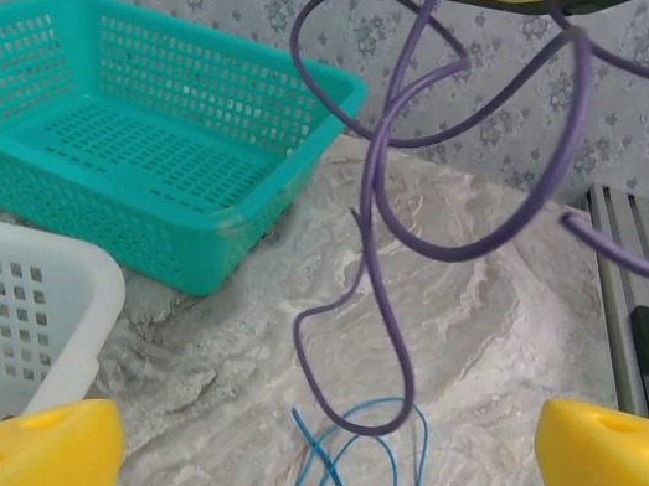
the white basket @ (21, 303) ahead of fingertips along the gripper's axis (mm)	138
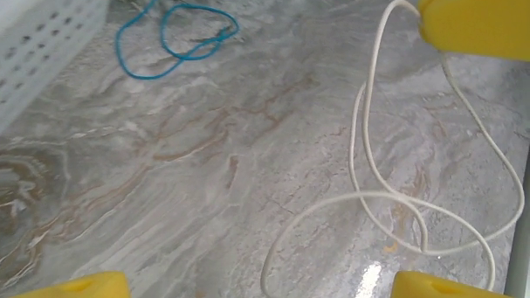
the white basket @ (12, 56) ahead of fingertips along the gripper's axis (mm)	96
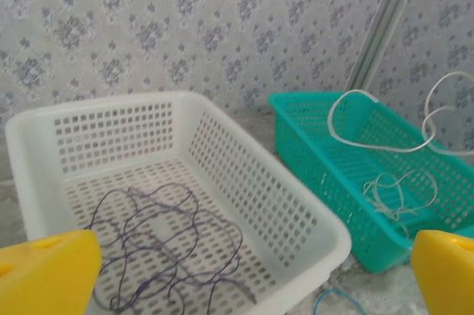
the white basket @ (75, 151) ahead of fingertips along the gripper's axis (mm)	297
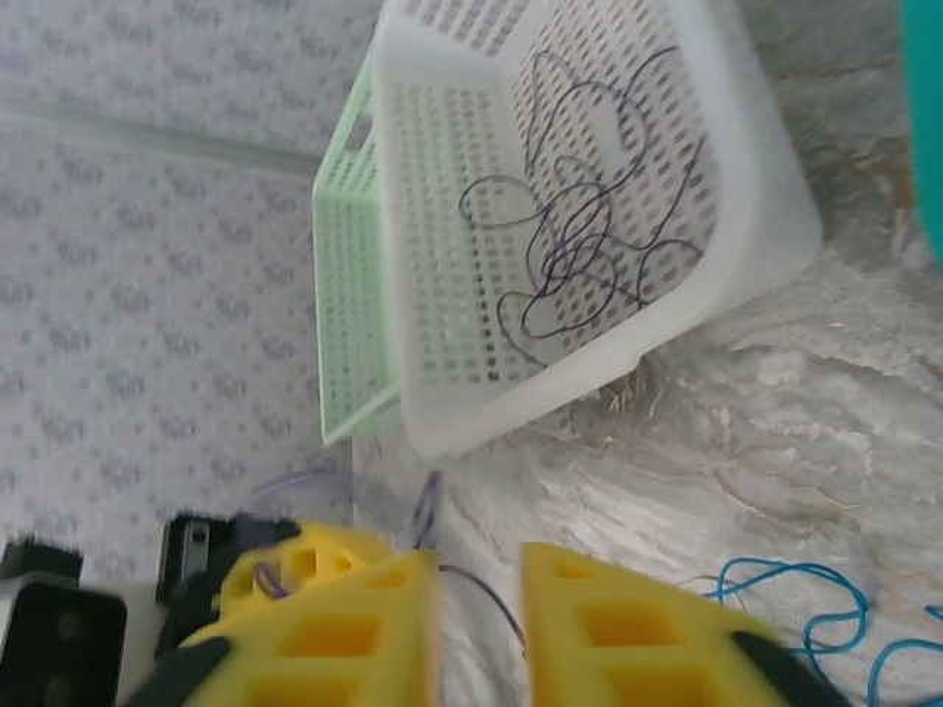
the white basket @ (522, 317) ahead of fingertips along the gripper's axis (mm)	304
